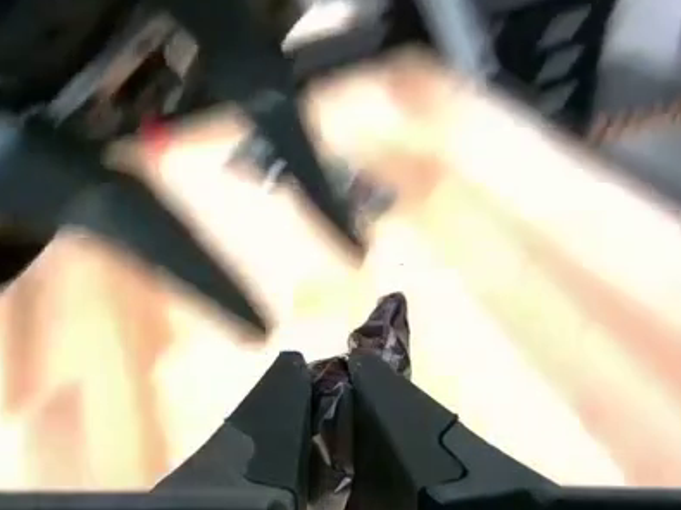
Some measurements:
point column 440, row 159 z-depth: 17 in
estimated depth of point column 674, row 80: 82 in
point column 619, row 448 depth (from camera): 10 in
